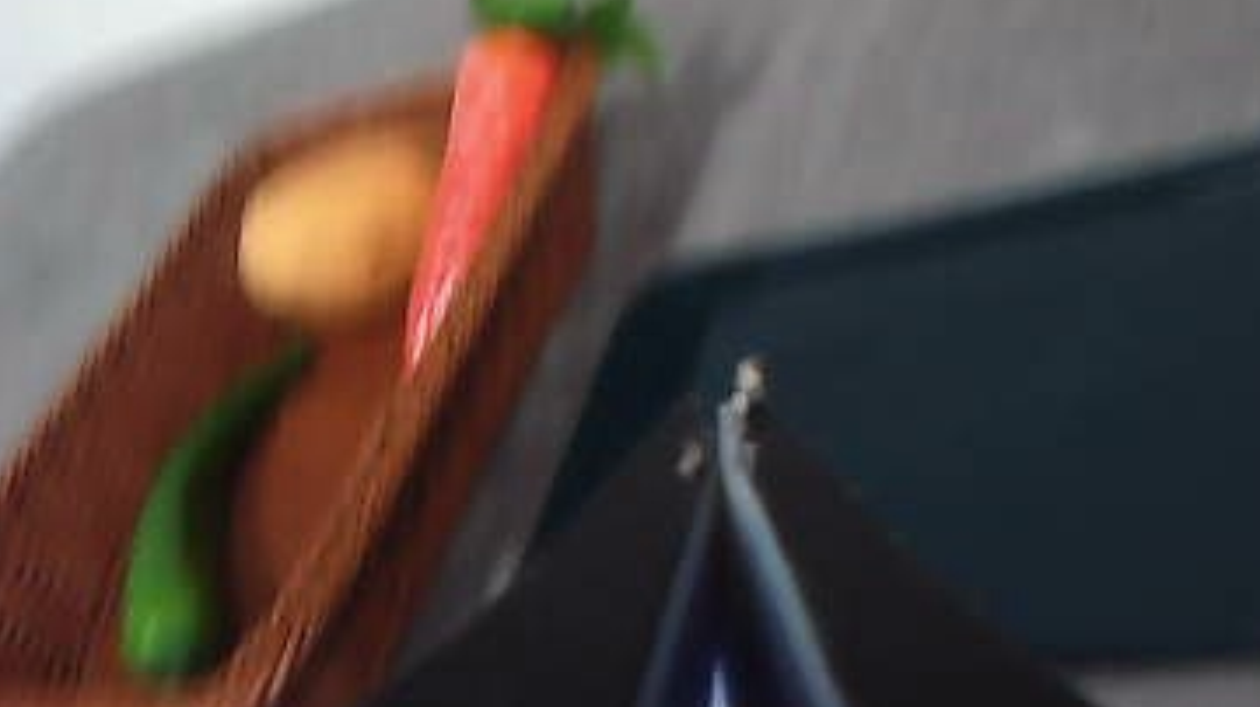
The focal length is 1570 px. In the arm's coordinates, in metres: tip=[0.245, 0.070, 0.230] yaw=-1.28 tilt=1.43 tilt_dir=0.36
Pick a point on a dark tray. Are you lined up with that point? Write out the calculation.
Dark tray: at (1149, 421)
Where the gripper would land if it went straight down: below the image
Offset right in the image ≈ 0.023 m
Offset up in the image ≈ 0.197 m
Image right, in the arm's axes = (cos(yaw), sin(yaw)) = (cos(-1.28), sin(-1.28)) = (0.287, -0.958)
Image up, in the arm's axes = (-sin(yaw), cos(yaw)) = (0.958, 0.287)
Move = offset right × image right + offset up × image up = 0.023 × (0.287, -0.958) + 0.197 × (0.958, 0.287) = (0.195, 0.035) m
New position = tip + move = (0.245, 0.070) + (0.195, 0.035) = (0.440, 0.105) m
Distance to move = √(0.195² + 0.035²) = 0.198 m
Lined up (within 0.02 m)? 0.198 ≥ 0.02, so no
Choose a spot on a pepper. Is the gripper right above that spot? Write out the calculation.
Pepper: at (197, 526)
Where the gripper would land if it went straight down: below the image
Offset right in the image ≈ -0.278 m
Offset up in the image ≈ 0.285 m
Image right, in the arm's axes = (cos(yaw), sin(yaw)) = (cos(-1.28), sin(-1.28)) = (0.287, -0.958)
Image up, in the arm's axes = (-sin(yaw), cos(yaw)) = (0.958, 0.287)
Move = offset right × image right + offset up × image up = -0.278 × (0.287, -0.958) + 0.285 × (0.958, 0.287) = (0.193, 0.348) m
New position = tip + move = (0.245, 0.070) + (0.193, 0.348) = (0.438, 0.418) m
Distance to move = √(0.193² + 0.348²) = 0.398 m
Lined up (within 0.02 m)? 0.398 ≥ 0.02, so no
